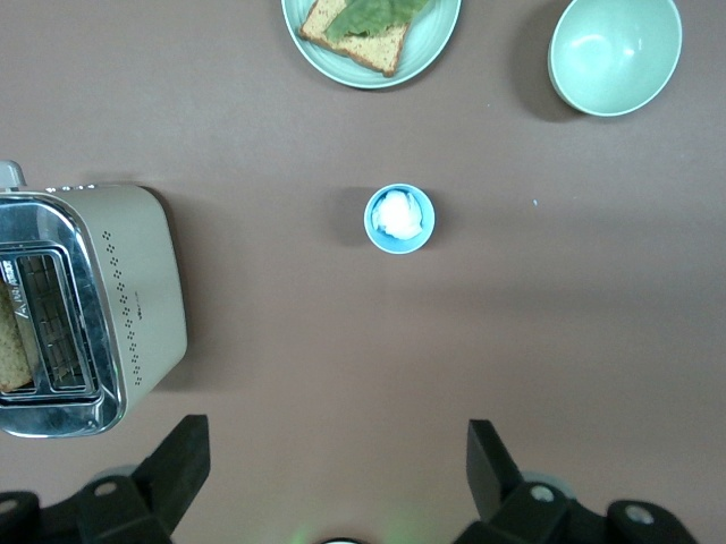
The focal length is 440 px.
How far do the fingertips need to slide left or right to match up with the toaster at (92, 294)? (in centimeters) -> Probably 25.0 cm to the left.
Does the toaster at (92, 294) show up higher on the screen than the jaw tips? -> Yes.
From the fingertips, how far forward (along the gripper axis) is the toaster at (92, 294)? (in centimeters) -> 25.2 cm along the approach axis.
